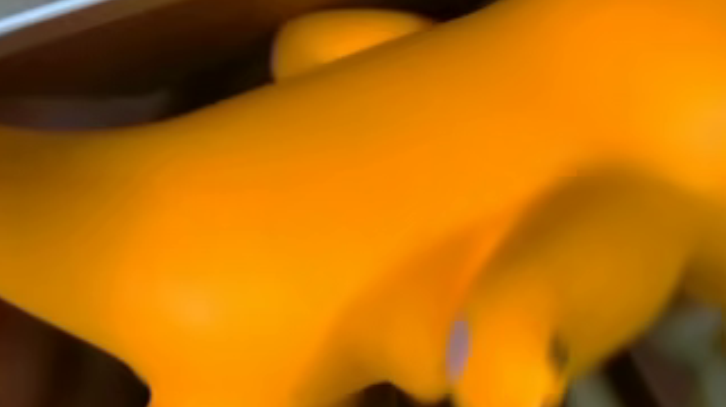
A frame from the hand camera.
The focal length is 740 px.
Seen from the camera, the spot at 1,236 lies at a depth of 3.9 in.
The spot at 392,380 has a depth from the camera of 3.9 in.
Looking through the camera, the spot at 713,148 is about 3.7 in away.
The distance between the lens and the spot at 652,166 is 3.7 in.
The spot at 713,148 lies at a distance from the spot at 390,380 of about 2.1 in.
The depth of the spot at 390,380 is 3.9 in.
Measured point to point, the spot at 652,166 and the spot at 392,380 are 1.8 in apart.
